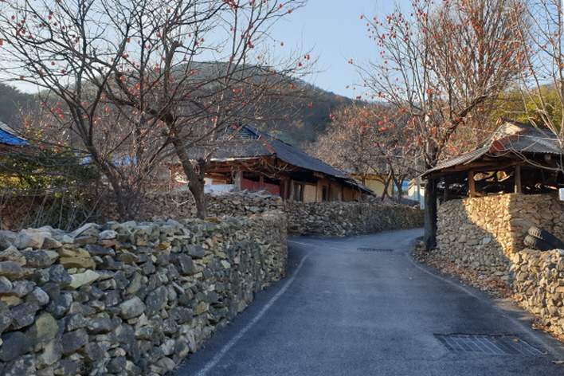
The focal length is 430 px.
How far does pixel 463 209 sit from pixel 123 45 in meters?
11.1

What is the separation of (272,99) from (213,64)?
2029 mm

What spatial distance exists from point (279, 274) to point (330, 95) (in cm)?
5217

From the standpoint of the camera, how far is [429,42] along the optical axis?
15695mm

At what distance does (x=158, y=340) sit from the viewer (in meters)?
4.91

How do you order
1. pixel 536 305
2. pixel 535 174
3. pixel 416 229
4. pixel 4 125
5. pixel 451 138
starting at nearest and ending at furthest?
pixel 536 305
pixel 4 125
pixel 535 174
pixel 451 138
pixel 416 229

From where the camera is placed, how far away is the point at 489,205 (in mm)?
11945

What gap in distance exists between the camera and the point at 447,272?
42.4 feet

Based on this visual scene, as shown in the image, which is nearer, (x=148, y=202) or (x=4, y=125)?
(x=148, y=202)

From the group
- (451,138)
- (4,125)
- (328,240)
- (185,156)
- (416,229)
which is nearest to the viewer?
(185,156)

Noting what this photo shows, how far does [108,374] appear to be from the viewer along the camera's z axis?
3.95 m

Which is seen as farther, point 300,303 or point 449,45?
point 449,45

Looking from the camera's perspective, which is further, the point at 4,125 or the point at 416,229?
the point at 416,229

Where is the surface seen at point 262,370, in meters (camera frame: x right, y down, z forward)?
(-0.24, 2.29, 5.43)

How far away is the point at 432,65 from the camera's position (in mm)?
15789

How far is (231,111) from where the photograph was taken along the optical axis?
318 inches

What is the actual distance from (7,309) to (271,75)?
641cm

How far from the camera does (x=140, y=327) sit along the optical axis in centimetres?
461

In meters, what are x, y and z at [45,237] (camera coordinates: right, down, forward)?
(-1.97, 0.41, 3.60)

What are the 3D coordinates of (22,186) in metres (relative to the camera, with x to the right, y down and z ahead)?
(-5.69, -0.04, 9.49)

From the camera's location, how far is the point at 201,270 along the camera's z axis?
6594 mm

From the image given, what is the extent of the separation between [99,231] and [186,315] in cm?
184

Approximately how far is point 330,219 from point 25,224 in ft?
53.6
